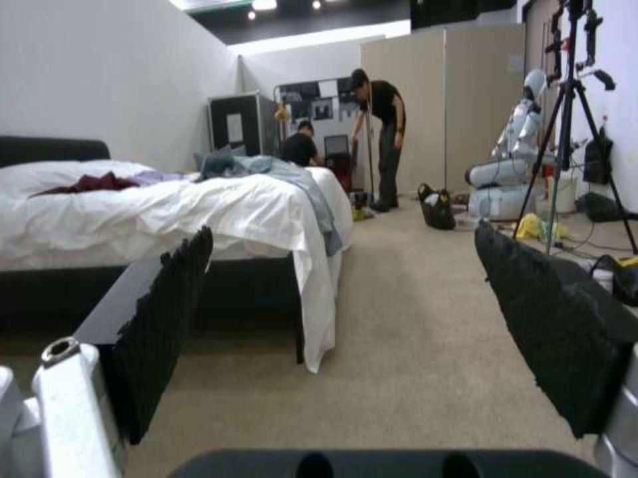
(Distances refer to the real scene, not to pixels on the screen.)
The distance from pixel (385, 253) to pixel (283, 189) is 1.46 meters.
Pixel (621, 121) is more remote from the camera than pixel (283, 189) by 1.65 meters.
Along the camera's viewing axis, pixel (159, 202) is 1.31 meters out.
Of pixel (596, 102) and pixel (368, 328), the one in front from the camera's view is pixel (368, 328).
